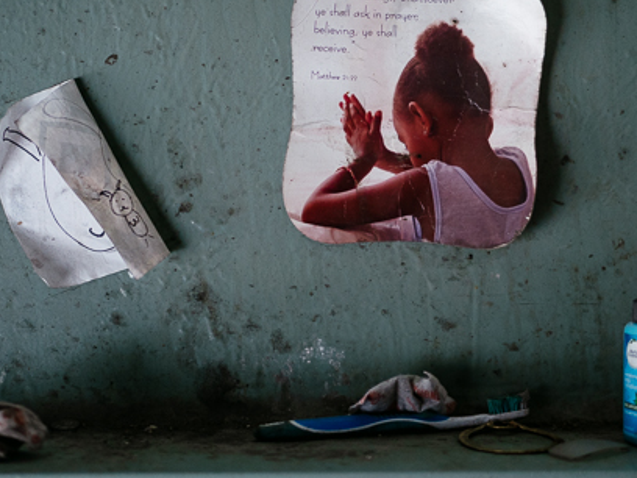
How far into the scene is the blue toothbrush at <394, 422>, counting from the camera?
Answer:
Looks like 55.8 centimeters.
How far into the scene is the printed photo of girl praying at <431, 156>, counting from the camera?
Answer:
Looks like 59.8 centimeters.
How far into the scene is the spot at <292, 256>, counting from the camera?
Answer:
Looks like 59.7 centimeters.
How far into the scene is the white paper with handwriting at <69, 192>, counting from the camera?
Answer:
Looks like 59.4 centimeters.
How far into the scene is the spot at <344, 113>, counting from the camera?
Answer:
Looks like 59.7 centimeters.
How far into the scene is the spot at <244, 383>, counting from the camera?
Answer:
Looks like 59.6 centimeters.
